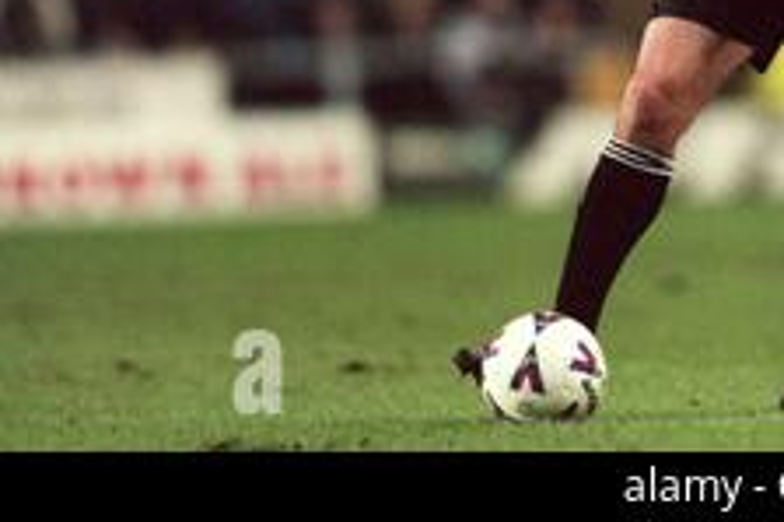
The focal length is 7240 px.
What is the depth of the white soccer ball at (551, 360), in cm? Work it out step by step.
Opposite edges: (480, 368), (608, 367)
Actual span ≈ 32.1 cm
Span in the image = sqrt((608 - 480)^2 + (368 - 367)^2) = 128 px
Distance = focal length * actual span / span in the image = 7240 * 32.1 / 128 = 1815.7 cm
